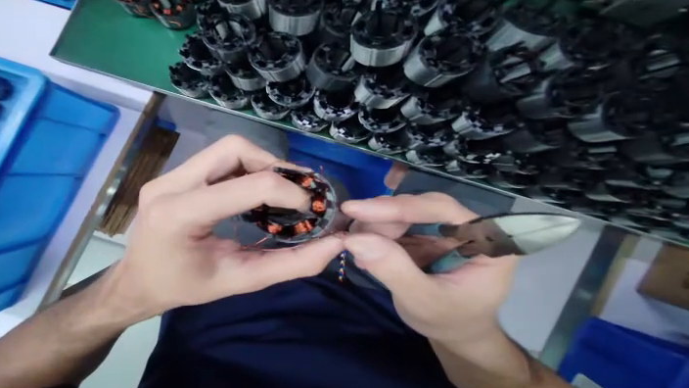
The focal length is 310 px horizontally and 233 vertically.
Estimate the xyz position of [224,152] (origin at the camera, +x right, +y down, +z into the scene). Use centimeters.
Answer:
(-6.2, -2.8, 14.9)

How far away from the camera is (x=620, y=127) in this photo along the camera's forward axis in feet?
0.940

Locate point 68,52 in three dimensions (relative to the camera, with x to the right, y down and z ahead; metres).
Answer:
(-0.342, -0.237, 0.303)

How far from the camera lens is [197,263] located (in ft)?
0.473

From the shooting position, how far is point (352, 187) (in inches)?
48.84

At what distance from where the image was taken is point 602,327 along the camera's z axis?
599mm

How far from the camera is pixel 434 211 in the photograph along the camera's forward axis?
6.26 inches

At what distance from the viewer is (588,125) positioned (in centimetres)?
29.8

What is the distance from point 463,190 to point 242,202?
434 millimetres

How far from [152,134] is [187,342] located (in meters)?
0.610

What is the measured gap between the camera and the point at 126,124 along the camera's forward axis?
41.8 centimetres

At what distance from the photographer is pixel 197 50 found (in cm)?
27.7

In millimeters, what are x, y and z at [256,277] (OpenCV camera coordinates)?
(-46, 57, 157)

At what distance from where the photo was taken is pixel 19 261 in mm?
378
